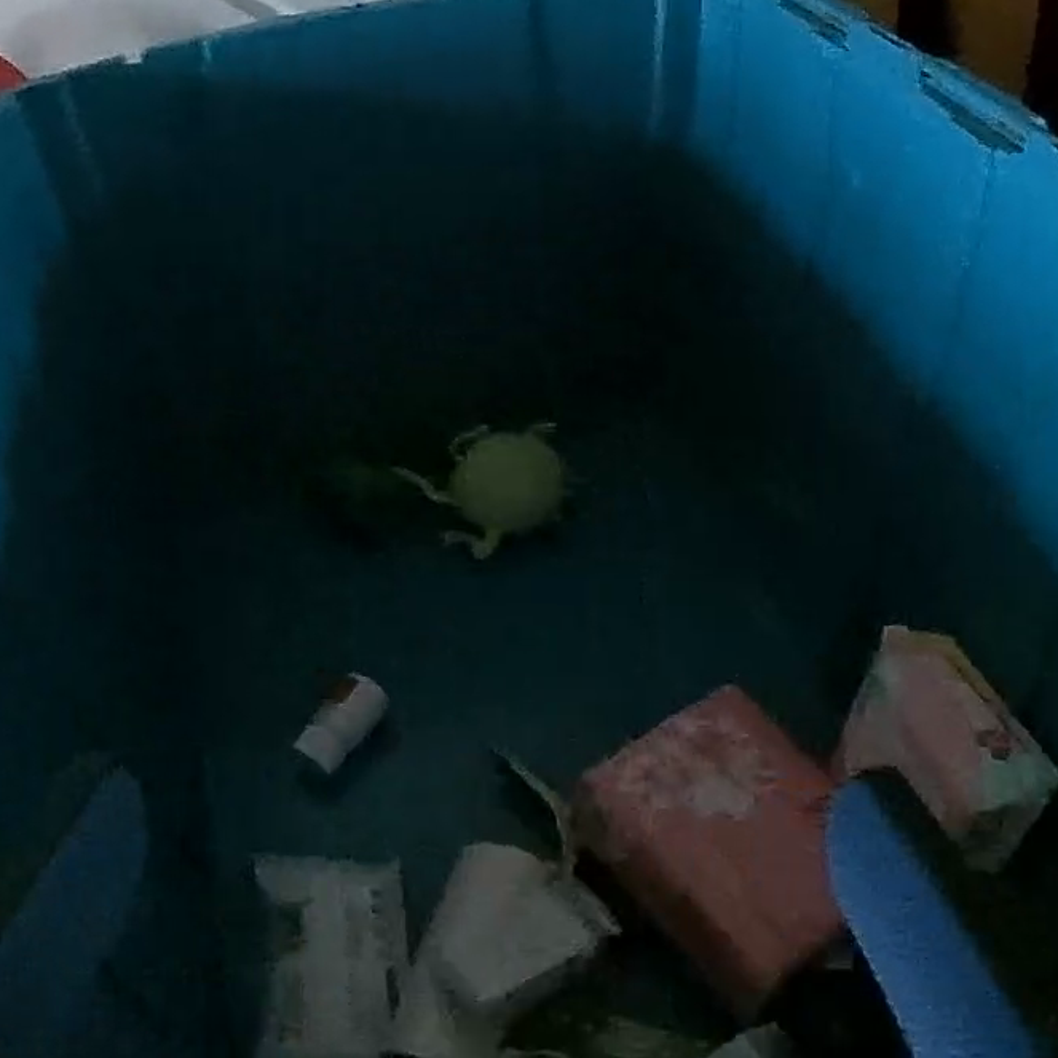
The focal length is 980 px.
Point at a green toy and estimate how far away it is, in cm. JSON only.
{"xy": [511, 481], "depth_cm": 51.9}
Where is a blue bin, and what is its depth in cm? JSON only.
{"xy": [857, 358], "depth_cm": 40.1}
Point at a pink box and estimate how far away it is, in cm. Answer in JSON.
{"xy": [706, 811], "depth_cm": 35.5}
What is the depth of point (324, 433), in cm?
55.6
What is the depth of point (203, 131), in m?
0.433
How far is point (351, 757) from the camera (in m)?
0.446
